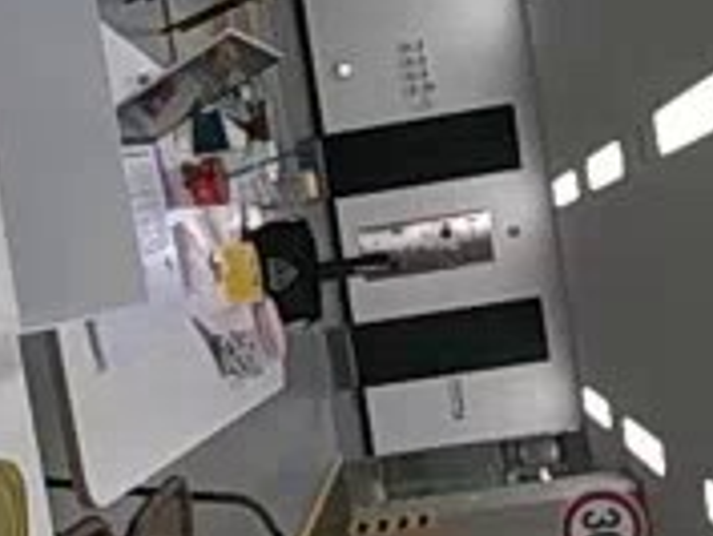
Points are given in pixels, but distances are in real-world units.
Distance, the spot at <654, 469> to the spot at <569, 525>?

1.99 meters.

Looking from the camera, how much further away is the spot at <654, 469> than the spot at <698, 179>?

1.39 meters.

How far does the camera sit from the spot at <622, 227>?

6.39 meters.

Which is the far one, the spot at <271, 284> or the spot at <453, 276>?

The spot at <453, 276>.

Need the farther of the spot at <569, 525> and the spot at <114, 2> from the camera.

The spot at <569, 525>.

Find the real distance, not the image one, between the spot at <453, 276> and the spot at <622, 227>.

2.73 meters.

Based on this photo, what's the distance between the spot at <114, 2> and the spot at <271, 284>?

2.18 meters.

